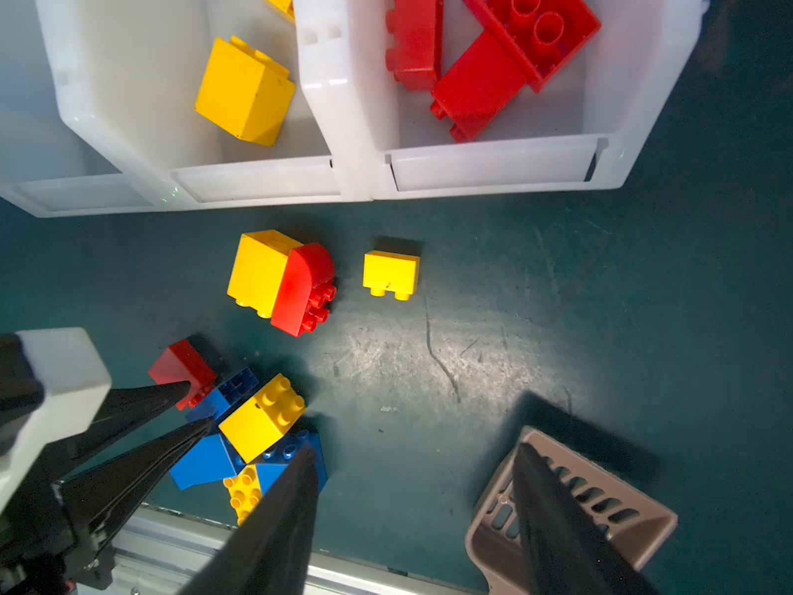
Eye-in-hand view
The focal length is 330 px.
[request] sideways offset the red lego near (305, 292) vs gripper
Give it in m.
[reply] Probably 0.058 m to the left.
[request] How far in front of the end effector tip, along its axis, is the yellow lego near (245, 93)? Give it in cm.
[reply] Roughly 14.1 cm ahead of the tips.
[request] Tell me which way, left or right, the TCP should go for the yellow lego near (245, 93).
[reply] Left.
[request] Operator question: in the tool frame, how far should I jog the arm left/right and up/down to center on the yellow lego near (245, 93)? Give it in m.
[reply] Shift 0.084 m to the left and 0.090 m up.
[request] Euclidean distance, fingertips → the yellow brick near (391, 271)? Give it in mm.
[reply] 120 mm away.
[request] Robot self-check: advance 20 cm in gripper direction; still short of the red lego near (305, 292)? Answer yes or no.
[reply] No
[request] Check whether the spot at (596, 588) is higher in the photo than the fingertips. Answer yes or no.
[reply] No.
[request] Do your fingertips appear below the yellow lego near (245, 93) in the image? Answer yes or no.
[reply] Yes.
